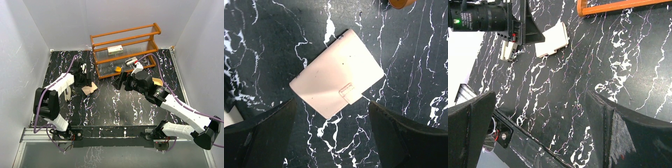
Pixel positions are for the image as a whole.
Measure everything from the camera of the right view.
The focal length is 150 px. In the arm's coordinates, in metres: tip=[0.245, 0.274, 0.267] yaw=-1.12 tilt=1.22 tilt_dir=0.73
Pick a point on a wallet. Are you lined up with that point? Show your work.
Wallet: pixel (552, 40)
Spot straight below the gripper: (607, 104)
Offset right in the image ≈ -0.129 m
Offset up in the image ≈ 0.184 m
Image right, in the arm's axes = (cos(yaw), sin(yaw)) = (cos(-1.12), sin(-1.12)) = (0.436, -0.900)
Image up, in the arm's axes = (-sin(yaw), cos(yaw)) = (0.900, 0.436)
Move = offset right × image right + offset up × image up = -0.129 × (0.436, -0.900) + 0.184 × (0.900, 0.436) = (0.109, 0.196) m
Goal = tip + move = (0.245, 0.274) + (0.109, 0.196) = (0.354, 0.470) m
Length of the move = √(0.109² + 0.196²) = 0.224 m
Lined up (within 0.02 m)? 0.224 ≥ 0.02, so no
